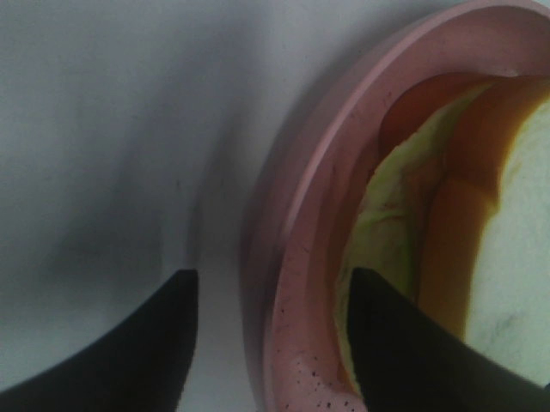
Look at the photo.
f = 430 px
What depth would a depth sensor at the camera report for the spot at pixel [499, 186] (centimeters)? Roughly is fine.
~14 centimetres
Along the viewing direction, how far away is the spot at pixel [278, 79] (centimeters)? Roughly is fine.
~14 centimetres
Check which of the spot at pixel [459, 400] and the spot at pixel [57, 340] is farther from the camera.
The spot at pixel [57, 340]
Has the spot at pixel [106, 124] got more than 7 centimetres of space between it and the camera?
Yes
Depth reading at the spot at pixel [480, 159] (centimeters)? Roughly is fine.
~14 centimetres
Depth reading at the spot at pixel [197, 390] (centimeters)? Roughly is fine.
~16 centimetres
Say how far the spot at pixel [278, 79] is from the spot at pixel [57, 340]. I need it in centimeters. Roughly is fine.
~10 centimetres
